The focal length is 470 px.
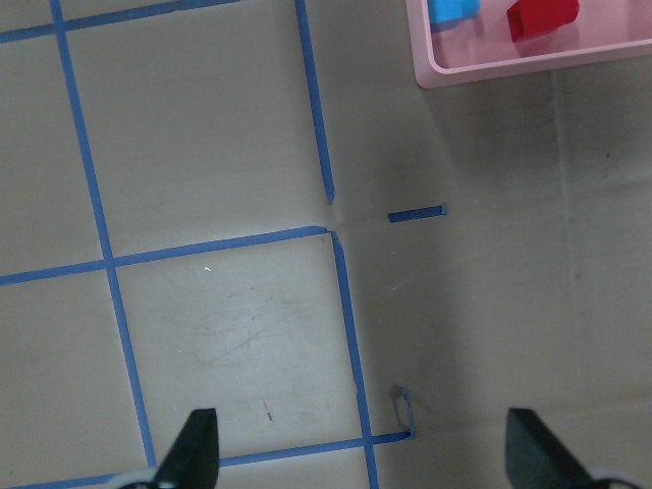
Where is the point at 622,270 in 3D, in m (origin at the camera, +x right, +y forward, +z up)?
(0.309, 0.496, -0.025)

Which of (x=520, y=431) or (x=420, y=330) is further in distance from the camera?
(x=420, y=330)

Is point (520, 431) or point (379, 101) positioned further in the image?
point (379, 101)

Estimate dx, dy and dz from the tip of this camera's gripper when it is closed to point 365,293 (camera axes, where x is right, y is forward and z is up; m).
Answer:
(0.026, 0.340, 0.007)

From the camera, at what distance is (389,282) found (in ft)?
1.634

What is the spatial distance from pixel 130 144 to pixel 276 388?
298 millimetres

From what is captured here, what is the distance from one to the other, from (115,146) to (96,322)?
0.187 metres

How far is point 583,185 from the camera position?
1.590 ft

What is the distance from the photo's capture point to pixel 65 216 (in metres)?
0.490

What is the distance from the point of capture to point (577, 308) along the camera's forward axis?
0.501m

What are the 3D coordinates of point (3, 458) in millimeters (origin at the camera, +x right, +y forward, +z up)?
(-364, 525, -238)

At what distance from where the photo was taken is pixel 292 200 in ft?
1.600

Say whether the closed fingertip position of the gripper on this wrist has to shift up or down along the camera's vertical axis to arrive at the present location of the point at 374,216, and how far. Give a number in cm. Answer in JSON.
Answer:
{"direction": "up", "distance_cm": 8.9}

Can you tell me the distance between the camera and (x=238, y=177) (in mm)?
485

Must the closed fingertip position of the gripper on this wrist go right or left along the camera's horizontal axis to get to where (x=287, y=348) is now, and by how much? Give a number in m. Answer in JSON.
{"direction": "left", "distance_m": 0.056}

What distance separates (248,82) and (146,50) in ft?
0.346

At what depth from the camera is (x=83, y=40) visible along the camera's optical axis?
468 millimetres

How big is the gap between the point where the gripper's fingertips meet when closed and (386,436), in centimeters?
39.3

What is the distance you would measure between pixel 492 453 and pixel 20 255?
551 millimetres

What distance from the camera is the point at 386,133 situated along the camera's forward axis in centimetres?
47.9

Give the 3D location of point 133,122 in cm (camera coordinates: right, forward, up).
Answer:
(-19.7, 47.8, 12.5)

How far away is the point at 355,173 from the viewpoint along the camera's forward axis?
48.4 cm

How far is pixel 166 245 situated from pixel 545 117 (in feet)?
1.343

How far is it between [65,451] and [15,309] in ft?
0.551

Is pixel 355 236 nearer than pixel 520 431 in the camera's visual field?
No
